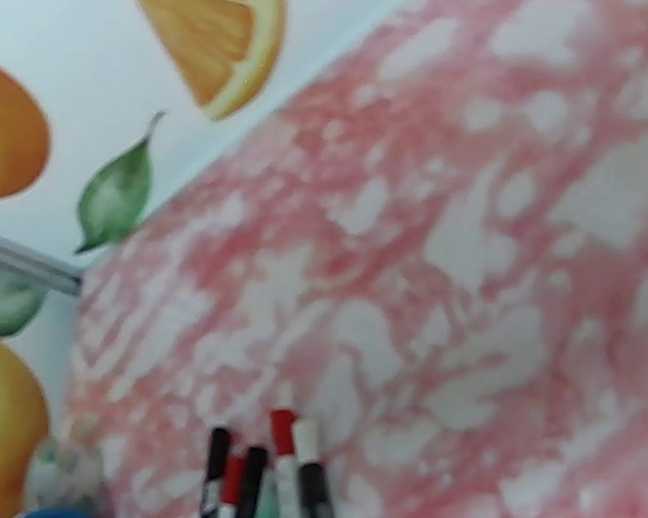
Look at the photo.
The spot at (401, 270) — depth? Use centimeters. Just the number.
47.2
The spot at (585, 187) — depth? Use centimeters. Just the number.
37.7
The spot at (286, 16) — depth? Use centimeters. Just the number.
61.1
